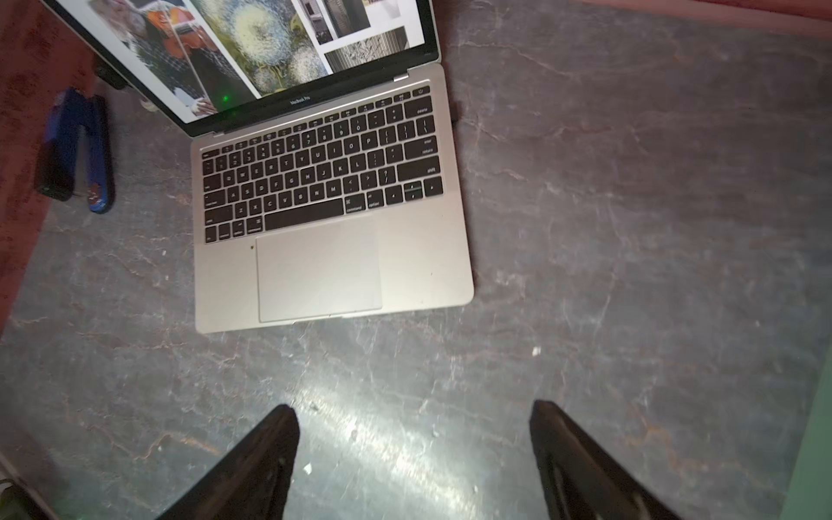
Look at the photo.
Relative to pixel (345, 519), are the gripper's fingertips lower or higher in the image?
Higher.
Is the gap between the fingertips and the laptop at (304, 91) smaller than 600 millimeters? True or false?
True.
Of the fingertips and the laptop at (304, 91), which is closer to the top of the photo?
The laptop at (304, 91).
